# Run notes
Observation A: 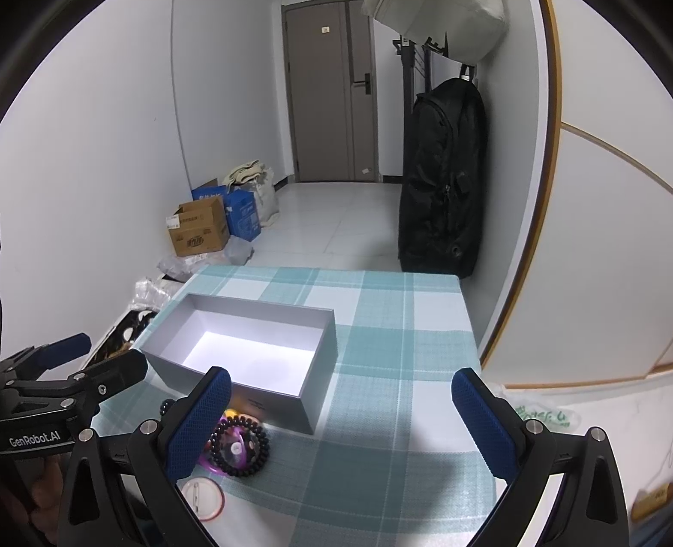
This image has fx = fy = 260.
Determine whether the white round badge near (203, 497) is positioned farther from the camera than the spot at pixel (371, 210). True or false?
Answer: false
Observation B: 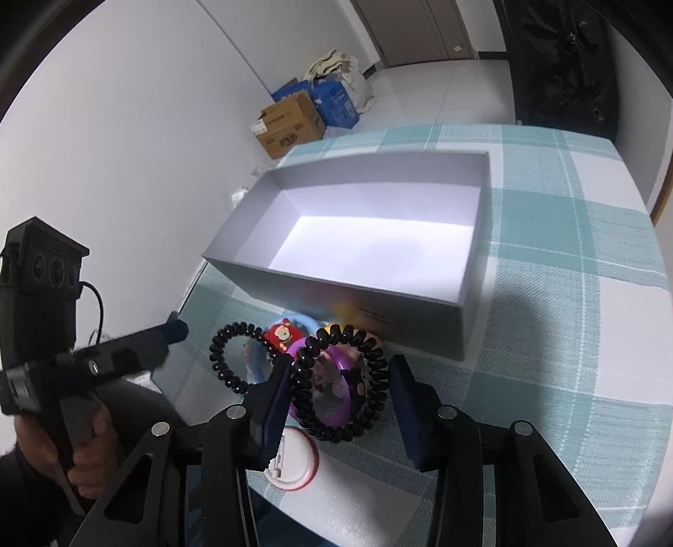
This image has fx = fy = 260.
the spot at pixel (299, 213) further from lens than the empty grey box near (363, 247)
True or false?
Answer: true
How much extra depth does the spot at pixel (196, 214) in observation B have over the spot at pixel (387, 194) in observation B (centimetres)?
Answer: about 78.3 centimetres
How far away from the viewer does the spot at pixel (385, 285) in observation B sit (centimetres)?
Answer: about 17.1 centimetres
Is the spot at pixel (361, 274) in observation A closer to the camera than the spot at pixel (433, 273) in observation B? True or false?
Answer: false
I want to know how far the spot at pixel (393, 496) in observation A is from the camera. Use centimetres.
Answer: about 14.1 centimetres
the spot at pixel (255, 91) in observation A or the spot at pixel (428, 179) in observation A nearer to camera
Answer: the spot at pixel (428, 179) in observation A
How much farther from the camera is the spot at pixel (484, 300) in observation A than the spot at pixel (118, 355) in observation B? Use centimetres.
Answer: 36.3 centimetres
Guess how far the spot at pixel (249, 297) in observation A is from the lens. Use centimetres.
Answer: about 36.9 centimetres
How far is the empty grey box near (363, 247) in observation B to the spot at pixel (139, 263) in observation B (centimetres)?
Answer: about 96.5 centimetres
